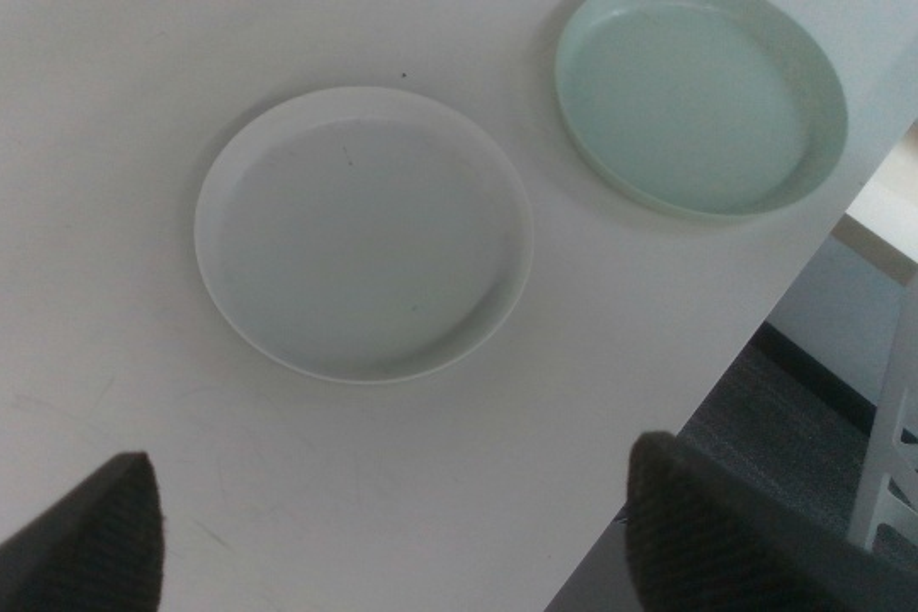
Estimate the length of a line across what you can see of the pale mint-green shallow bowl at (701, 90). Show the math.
True size: about 18.5 cm
Edges: (561, 108), (845, 108)
Size in the image = 845 - 561 = 284 px
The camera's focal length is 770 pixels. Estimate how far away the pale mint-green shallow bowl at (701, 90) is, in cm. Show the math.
Distance from the camera = focal length * true size / size in the image = 770 * 18.5 / 284 = 50.2 cm
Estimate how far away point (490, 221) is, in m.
0.470
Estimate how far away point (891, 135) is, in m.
0.517
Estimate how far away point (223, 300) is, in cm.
42.2
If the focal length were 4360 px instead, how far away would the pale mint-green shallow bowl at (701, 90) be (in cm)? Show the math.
Distance from the camera = focal length * true size / size in the image = 4360 * 18.5 / 284 = 284.0 cm
